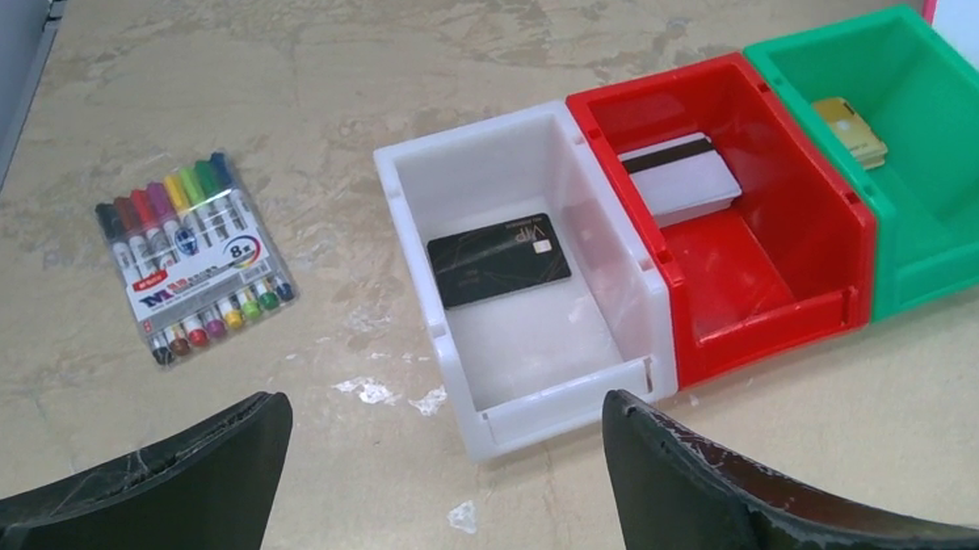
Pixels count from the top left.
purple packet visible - No
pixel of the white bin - (x=414, y=238)
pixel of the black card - (x=498, y=257)
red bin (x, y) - (x=774, y=336)
